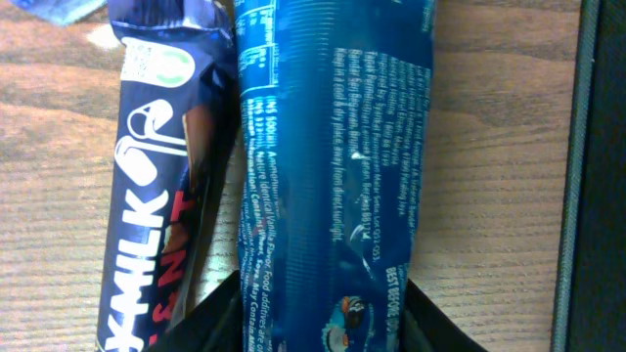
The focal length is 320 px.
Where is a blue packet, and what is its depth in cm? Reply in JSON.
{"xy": [333, 176], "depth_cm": 6.3}
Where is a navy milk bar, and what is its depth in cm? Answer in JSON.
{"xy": [160, 196], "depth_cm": 7.6}
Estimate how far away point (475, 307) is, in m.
0.109
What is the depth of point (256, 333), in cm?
6.9
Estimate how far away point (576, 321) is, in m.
0.104
